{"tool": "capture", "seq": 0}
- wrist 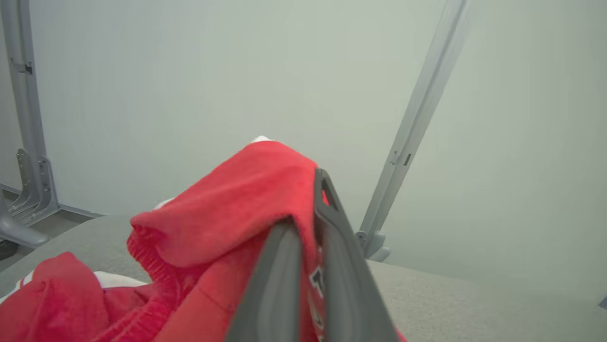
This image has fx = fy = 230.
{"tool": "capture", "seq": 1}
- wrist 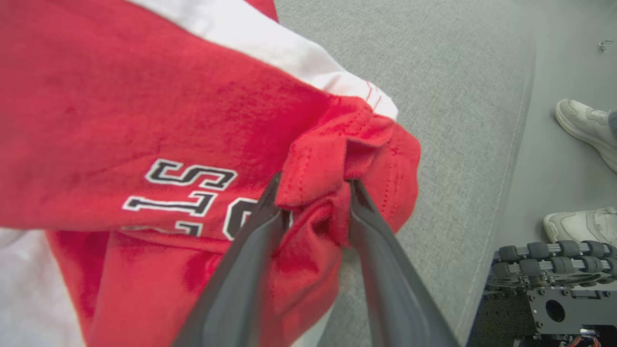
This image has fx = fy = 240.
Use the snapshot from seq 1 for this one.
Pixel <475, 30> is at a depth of twenty-two centimetres.
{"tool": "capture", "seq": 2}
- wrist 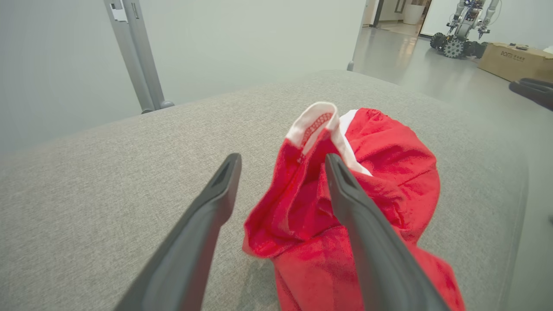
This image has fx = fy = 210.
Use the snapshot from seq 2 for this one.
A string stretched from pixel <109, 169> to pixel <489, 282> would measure thirty-six centimetres.
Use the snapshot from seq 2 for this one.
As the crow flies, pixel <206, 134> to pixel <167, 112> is nine centimetres.
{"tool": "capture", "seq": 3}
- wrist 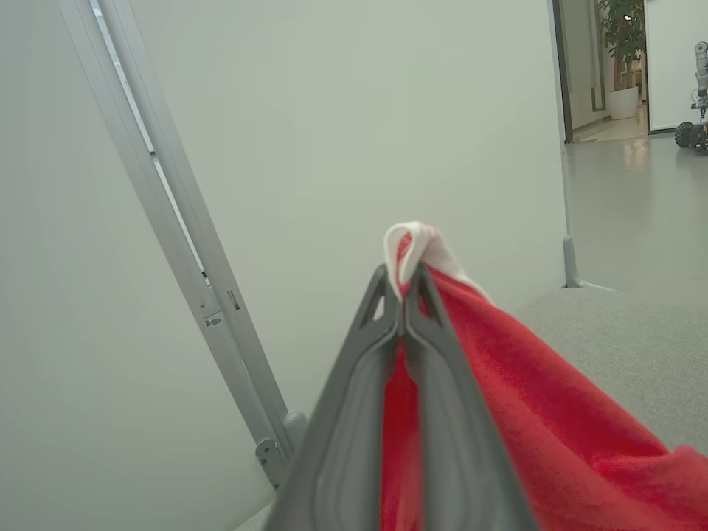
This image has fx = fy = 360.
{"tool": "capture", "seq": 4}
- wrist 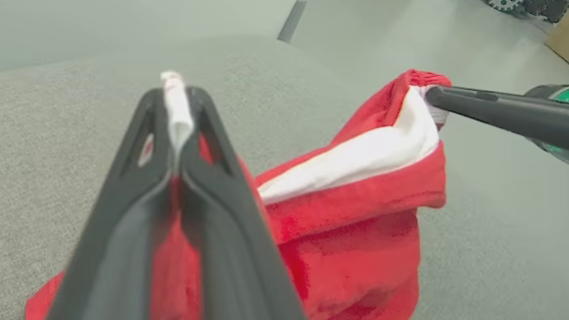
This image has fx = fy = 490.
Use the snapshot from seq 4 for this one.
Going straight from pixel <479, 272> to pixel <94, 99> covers thirty-seven centimetres.
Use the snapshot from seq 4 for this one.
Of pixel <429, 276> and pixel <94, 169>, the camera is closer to pixel <94, 169>.
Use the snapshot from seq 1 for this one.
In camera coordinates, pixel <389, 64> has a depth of eighteen centimetres.
